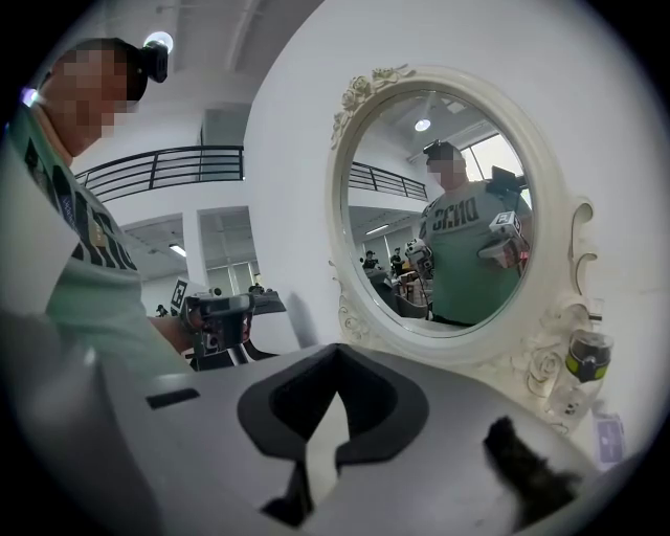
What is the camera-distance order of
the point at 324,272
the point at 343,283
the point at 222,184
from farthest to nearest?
the point at 222,184, the point at 324,272, the point at 343,283

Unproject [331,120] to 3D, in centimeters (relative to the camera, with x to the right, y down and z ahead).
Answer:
(-2.0, -48.3, 41.2)

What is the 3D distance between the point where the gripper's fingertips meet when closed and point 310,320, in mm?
850

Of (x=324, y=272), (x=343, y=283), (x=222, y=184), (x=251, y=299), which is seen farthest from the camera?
(x=222, y=184)

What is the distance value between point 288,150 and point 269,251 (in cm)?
97.4

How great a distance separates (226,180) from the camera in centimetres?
212.5

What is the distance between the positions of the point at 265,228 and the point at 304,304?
38.14 inches

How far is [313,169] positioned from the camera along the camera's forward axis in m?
0.562

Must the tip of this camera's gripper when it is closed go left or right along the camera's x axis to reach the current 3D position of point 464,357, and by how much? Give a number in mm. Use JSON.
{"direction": "right", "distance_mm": 251}

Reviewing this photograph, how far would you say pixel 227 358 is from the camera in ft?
1.888

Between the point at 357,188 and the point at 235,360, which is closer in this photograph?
the point at 357,188

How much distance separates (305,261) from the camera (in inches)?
30.91

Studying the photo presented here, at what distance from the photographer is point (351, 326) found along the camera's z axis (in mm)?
521

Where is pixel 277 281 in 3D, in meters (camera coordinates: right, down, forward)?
(-0.538, 0.127, 1.373)

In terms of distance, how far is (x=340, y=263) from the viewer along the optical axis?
0.513m

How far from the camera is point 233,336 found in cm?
26.3

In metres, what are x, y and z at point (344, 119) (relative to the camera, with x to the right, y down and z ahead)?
(0.020, -0.405, 0.341)

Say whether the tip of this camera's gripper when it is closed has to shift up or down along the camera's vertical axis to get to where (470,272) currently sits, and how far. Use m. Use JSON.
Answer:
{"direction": "up", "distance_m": 0.041}

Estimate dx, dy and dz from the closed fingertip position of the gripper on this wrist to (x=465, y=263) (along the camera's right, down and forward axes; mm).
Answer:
(267, -61, 164)

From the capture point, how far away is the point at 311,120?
502 mm

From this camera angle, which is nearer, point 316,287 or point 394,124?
point 394,124

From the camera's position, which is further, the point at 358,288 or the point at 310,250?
the point at 310,250

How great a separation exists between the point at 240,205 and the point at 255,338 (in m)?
2.281

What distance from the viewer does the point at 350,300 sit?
1.665 ft

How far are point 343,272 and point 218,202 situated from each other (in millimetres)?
2557

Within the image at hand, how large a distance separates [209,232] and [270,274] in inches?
98.85

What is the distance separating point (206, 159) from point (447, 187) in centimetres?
355.4
